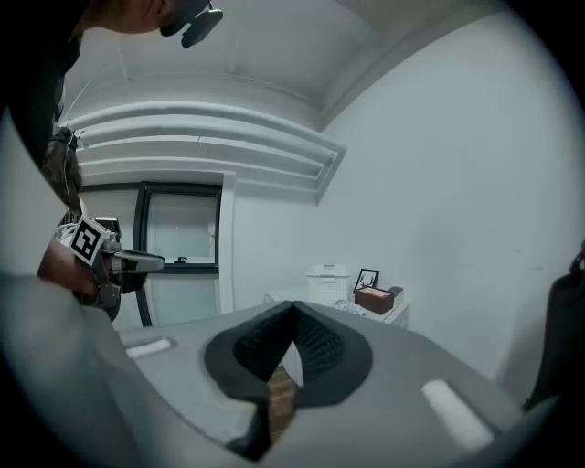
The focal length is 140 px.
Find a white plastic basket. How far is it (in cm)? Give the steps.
Pixel: (327, 281)
Edges: (308, 285), (347, 285)
Apparent size = 347 − 308 = 39 px
Actual size ≈ 22.2 cm
Distance = focal length × actual size ÷ apparent size = 140 × 22.2 ÷ 39 = 79.7 cm
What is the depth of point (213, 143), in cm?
103.1
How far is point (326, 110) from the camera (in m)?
1.536
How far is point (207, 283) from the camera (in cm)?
133.9
